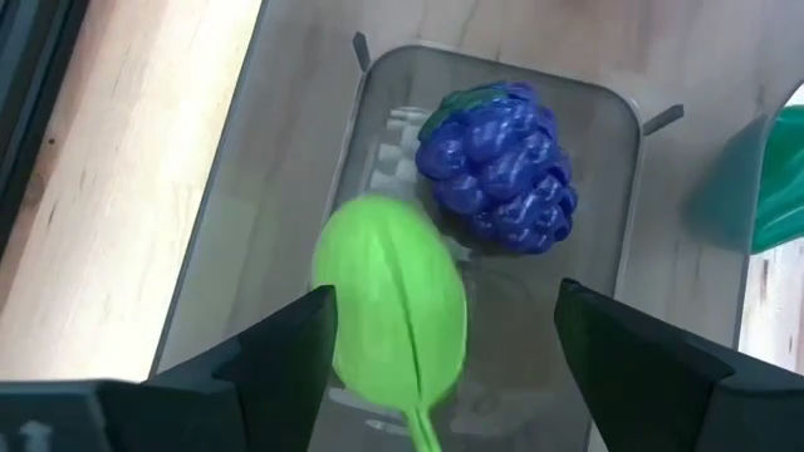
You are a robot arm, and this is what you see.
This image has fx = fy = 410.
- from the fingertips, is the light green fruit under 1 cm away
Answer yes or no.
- no
